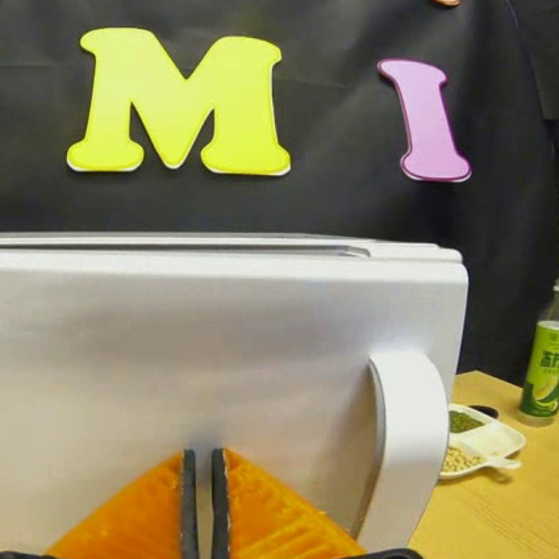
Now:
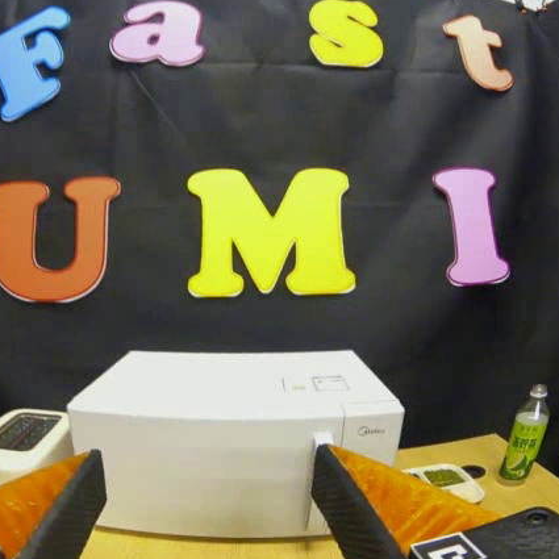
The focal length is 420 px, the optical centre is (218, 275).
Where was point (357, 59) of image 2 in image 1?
out of view
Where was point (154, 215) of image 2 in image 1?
[32, 73]
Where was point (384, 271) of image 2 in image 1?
[324, 153]
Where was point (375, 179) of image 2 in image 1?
[312, 58]
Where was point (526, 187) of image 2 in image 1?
[478, 98]
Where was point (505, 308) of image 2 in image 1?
[461, 223]
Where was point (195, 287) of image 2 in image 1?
[76, 158]
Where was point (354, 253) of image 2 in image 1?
[287, 130]
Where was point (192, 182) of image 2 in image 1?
[87, 38]
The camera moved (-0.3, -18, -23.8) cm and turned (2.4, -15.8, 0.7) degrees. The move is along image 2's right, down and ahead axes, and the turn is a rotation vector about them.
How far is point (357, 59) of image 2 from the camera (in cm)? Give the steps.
Match in image 1: out of view, so can't triangulate
Estimated depth ≈ 82.3 cm
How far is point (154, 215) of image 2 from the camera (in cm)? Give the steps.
Match in image 1: (32, 73)
Lens distortion: too large to triangulate
Estimated depth ≈ 83.1 cm
